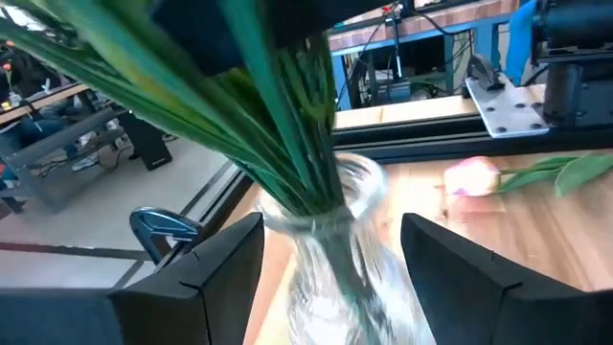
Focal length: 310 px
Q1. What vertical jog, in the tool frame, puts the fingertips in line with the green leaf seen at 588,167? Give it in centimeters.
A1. It's 2.8 cm down in the gripper's frame.

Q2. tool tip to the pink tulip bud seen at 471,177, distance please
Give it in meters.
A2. My estimate: 0.210 m.

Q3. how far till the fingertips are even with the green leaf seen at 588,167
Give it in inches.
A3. The green leaf seen at 588,167 is 6.1 in ahead.

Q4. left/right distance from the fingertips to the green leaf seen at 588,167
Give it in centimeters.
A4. 22.9 cm right, more or less.

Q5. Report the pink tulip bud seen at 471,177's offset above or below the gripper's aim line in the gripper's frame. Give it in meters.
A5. You'd move 0.039 m down.

